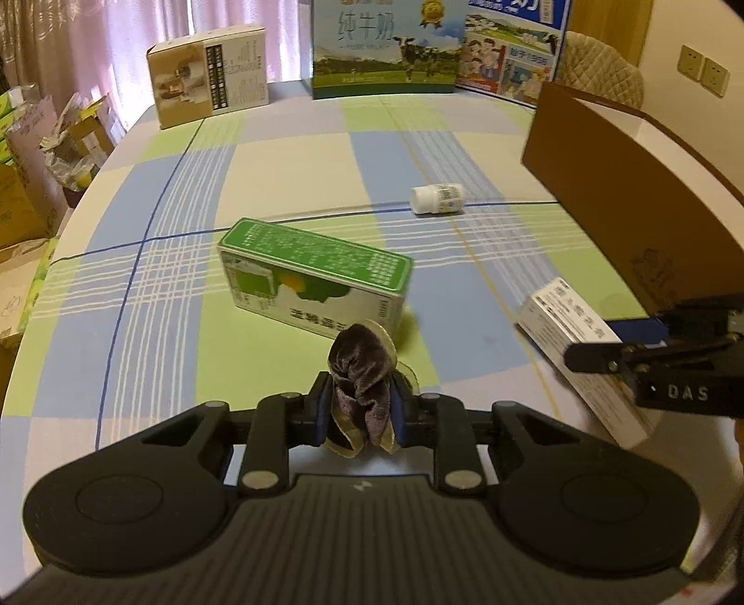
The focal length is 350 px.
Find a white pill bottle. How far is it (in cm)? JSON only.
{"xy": [436, 199], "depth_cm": 29.8}
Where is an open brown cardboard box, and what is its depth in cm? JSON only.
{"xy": [627, 195], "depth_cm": 24.2}
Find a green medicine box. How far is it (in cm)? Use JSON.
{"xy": [316, 274], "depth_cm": 18.2}
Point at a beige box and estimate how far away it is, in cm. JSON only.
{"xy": [209, 75], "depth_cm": 40.2}
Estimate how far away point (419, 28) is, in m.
0.443
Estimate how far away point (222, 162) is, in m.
0.362
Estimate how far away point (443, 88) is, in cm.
55.2
